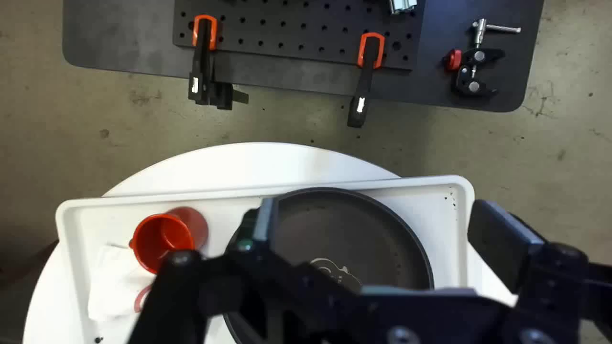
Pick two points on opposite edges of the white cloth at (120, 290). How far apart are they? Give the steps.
Physical span ≈ 10.5 cm
Opposite edges: (117, 316), (127, 248)
Span in the image = √((127 − 117)² + (316 − 248)²) = 69 px
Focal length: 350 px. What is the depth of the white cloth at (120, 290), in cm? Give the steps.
Distance = focal length × physical span / span in the image = 350 × 10.5 / 69 = 53.3 cm
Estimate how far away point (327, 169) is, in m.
0.552
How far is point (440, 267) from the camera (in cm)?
54.9
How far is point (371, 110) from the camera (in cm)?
124.9
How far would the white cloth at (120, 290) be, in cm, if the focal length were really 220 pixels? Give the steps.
Distance = focal length × physical span / span in the image = 220 × 10.5 / 69 = 33.5 cm
